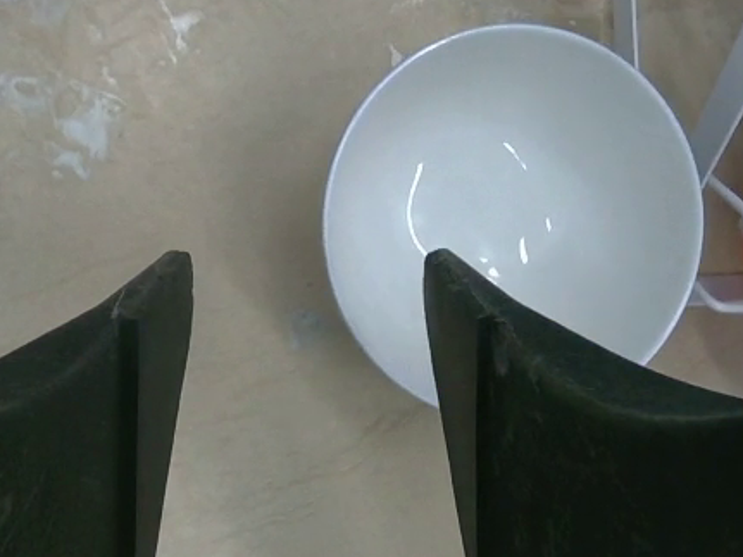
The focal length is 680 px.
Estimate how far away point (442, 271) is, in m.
0.13
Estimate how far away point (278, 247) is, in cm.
25.8
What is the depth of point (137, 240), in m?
0.25
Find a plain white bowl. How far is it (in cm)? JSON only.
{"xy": [516, 199], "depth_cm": 22.8}
